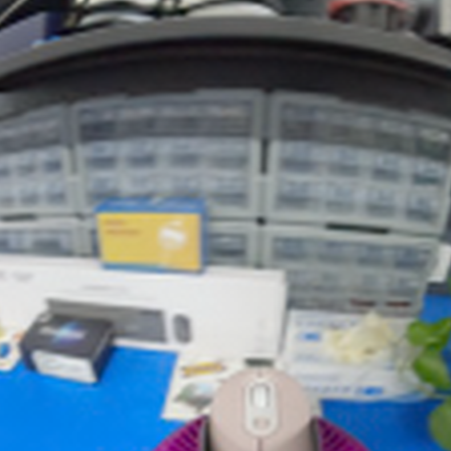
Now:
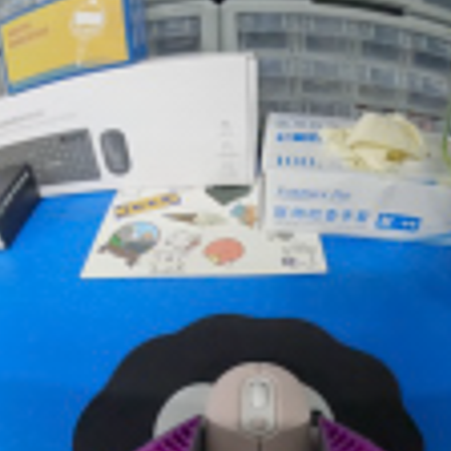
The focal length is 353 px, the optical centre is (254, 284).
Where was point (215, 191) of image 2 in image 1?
[250, 362]
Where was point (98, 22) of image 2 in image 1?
[179, 239]
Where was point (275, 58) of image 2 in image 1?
[296, 268]
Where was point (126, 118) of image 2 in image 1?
[193, 309]
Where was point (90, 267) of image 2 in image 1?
[168, 411]
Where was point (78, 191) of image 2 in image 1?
[147, 348]
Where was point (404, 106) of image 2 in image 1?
[384, 299]
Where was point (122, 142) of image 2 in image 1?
[188, 324]
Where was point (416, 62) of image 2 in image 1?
[396, 266]
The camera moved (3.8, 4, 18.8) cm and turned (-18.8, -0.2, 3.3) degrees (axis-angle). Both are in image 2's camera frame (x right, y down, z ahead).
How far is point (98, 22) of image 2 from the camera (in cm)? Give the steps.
Same point in image 1: (179, 239)
Lens distortion: too large to triangulate
Estimated depth ≈ 22.6 cm
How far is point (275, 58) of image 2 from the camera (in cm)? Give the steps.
Same point in image 1: (296, 268)
Lens distortion: too large to triangulate
Estimated depth ≈ 31.9 cm
